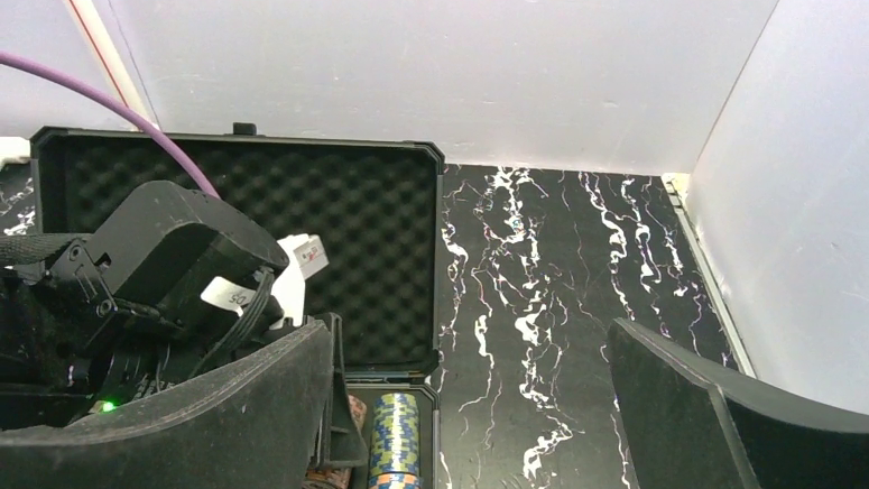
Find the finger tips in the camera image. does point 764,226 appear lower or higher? Higher.
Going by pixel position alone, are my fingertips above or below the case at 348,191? Below.
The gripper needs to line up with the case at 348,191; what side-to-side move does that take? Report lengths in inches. Left: 4.3 in.
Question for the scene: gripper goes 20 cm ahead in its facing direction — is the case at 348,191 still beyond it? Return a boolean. True
